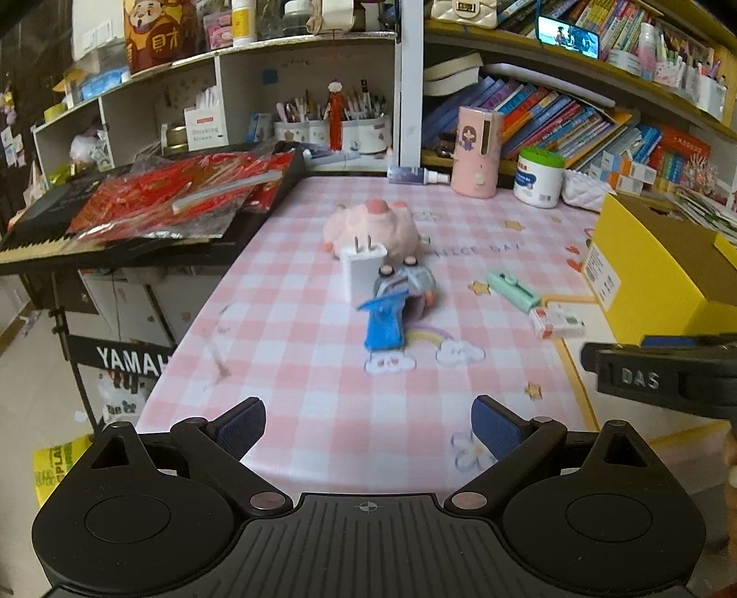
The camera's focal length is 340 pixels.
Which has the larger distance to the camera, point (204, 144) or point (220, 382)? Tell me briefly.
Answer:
Farther: point (204, 144)
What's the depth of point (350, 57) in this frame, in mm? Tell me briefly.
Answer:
Point (350, 57) sits about 725 millimetres away.
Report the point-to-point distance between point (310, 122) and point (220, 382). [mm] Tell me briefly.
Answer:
Close to 727 millimetres.
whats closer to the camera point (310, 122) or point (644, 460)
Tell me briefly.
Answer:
That's point (644, 460).
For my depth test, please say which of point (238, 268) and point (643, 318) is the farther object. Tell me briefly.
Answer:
The more distant is point (238, 268).
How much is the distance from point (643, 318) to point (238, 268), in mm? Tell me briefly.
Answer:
Roughly 459 millimetres in a straight line.
